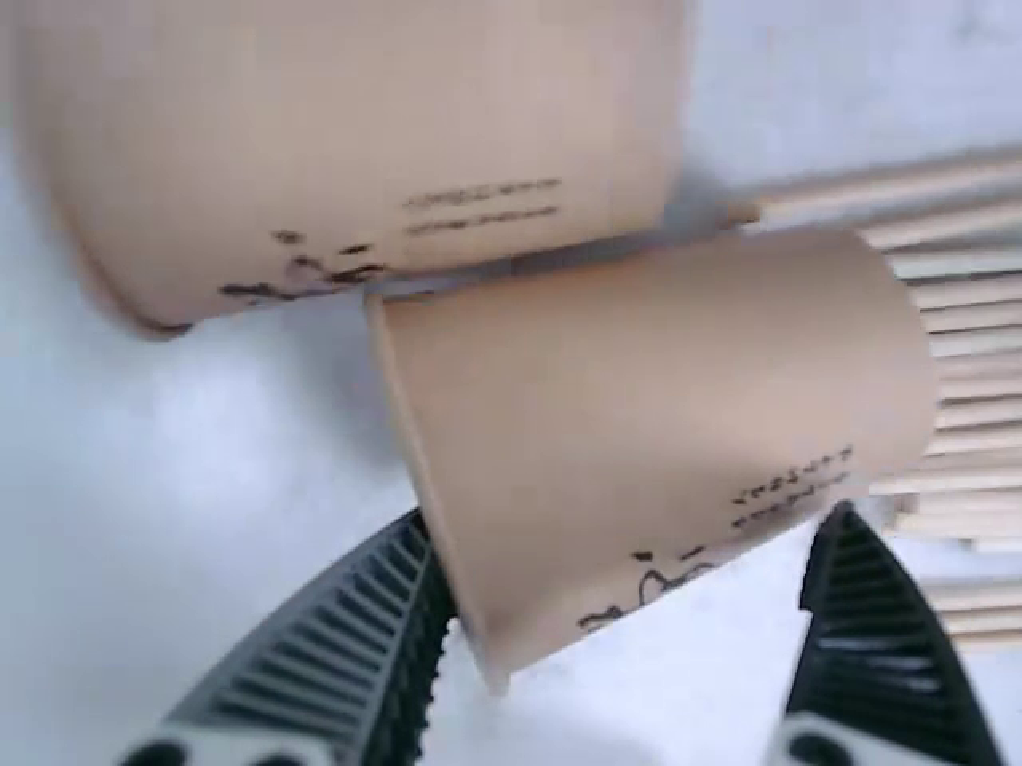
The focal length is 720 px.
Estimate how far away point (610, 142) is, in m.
0.109
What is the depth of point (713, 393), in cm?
11.7
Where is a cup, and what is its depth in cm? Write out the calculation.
Pixel: (655, 430)
Opposite edges: (419, 499), (929, 346)
Size in pixels = √((929 - 419)² + (499 - 346)²) = 532 px
Real size ≈ 9.2 cm
Distance = focal length · real size / size in pixels = 720 · 9.2 / 532 = 12.5 cm
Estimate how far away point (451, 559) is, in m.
0.109
